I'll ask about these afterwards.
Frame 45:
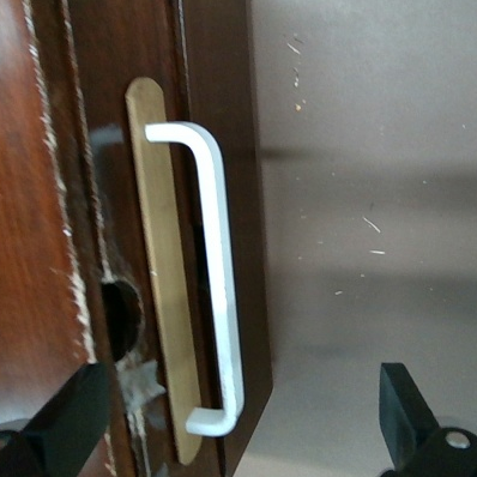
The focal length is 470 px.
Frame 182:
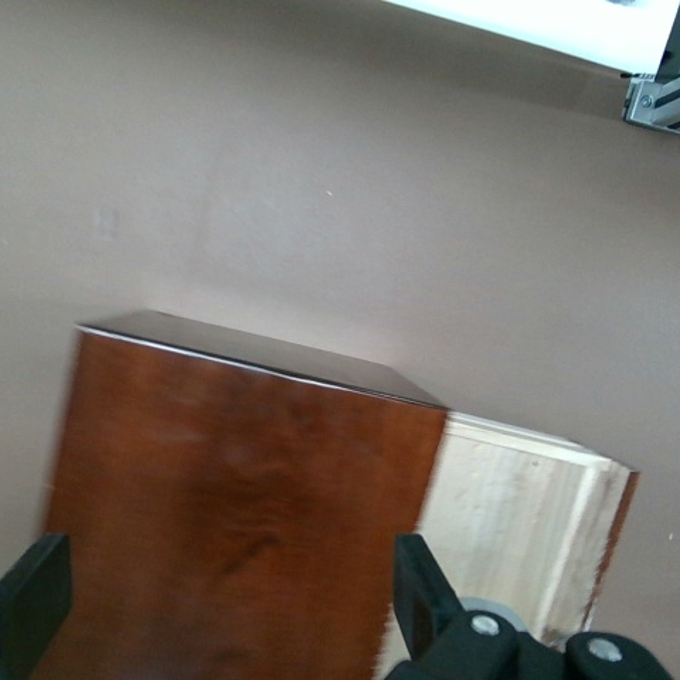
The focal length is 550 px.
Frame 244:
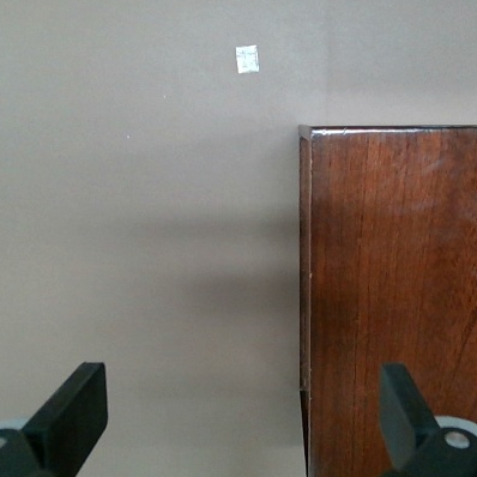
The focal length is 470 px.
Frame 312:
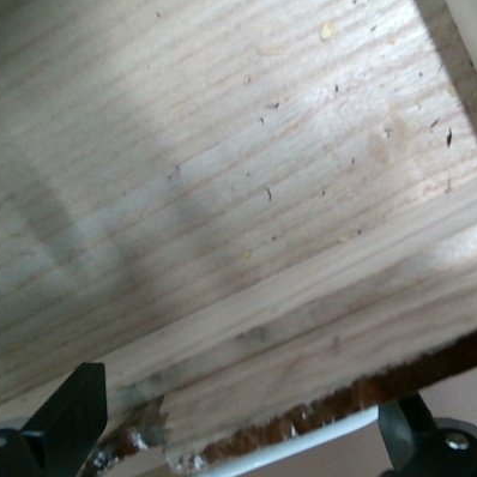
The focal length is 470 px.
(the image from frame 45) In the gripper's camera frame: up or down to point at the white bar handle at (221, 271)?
Move the hand up.

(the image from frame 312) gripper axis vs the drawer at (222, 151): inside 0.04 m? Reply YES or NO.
NO.

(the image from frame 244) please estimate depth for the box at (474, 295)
Approximately 0.361 m.

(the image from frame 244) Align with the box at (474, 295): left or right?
I'm going with right.

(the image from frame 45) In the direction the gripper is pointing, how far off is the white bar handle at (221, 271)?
0.056 m in the pointing direction.

